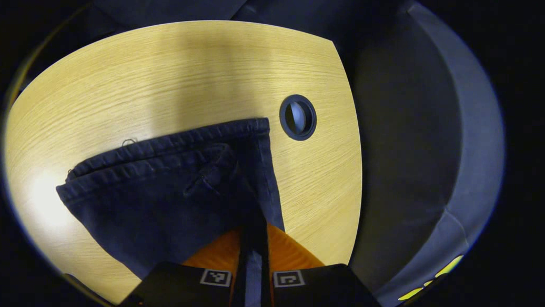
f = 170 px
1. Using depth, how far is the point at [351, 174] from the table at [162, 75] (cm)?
32.4
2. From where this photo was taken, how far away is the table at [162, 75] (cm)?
10.9
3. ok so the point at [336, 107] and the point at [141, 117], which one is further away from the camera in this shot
point at [336, 107]
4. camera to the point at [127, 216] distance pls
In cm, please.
9.1
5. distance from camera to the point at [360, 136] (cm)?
29.0
